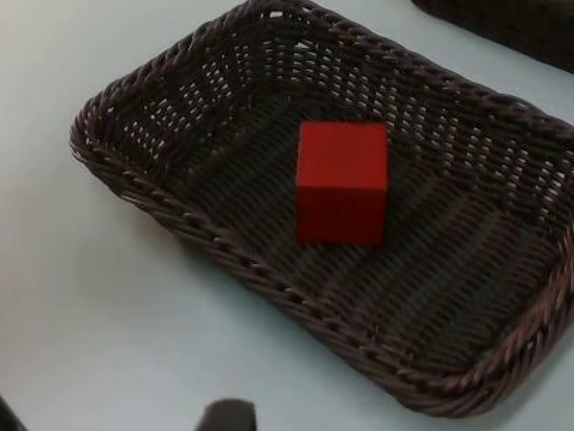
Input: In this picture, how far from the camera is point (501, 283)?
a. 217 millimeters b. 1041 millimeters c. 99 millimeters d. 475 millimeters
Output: d
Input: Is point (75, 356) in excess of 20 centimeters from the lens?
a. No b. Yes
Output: b
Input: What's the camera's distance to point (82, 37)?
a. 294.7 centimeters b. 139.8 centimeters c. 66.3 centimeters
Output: c
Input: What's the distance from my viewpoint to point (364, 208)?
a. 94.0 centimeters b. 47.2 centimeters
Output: b
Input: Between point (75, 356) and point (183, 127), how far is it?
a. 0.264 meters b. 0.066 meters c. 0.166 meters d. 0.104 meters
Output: c
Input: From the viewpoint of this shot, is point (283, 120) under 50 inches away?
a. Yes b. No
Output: a
